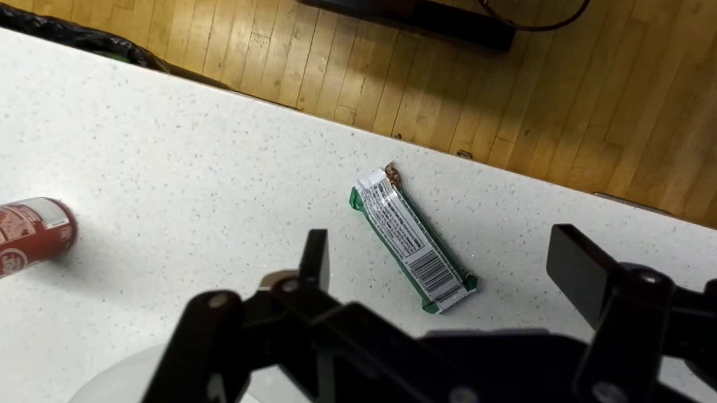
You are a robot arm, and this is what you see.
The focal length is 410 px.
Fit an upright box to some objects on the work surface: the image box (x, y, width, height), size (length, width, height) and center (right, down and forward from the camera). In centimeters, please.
- green granola bar wrapper: [350, 164, 128, 149], [13.1, 4.8, 2.5], [4.5, 3.3, 34.7] cm

